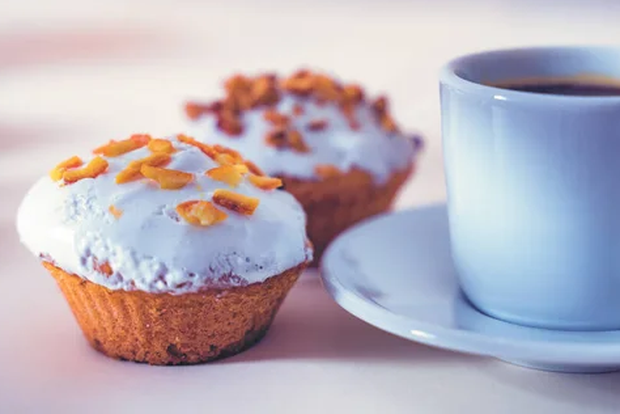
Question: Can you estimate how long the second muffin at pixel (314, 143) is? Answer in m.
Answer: Looks like 0.07 m.

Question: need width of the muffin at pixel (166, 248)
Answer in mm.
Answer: Just about 74 mm.

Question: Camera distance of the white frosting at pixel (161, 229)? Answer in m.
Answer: Looks like 0.43 m.

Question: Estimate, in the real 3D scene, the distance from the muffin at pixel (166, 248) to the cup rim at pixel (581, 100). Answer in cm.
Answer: That's roughly 11 cm.

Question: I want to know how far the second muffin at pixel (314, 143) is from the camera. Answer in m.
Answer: The camera is 0.53 m from the second muffin at pixel (314, 143).

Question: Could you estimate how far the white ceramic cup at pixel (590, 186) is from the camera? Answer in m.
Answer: 0.43 m from the camera.

